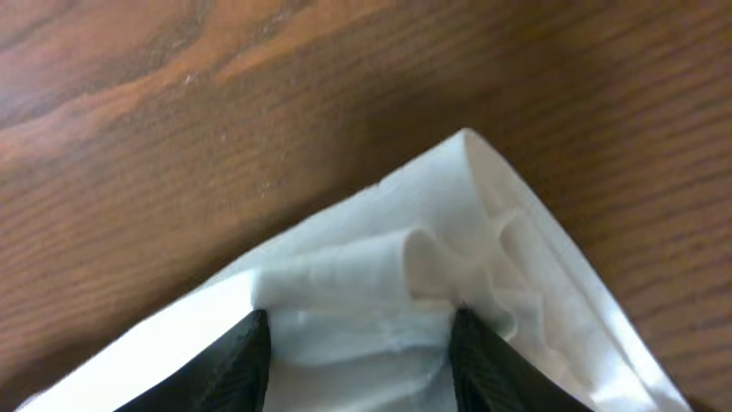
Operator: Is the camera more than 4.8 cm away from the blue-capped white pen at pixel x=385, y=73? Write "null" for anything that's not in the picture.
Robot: null
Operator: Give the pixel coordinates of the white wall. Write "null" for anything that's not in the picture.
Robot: null
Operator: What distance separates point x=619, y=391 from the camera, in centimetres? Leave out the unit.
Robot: 8.9
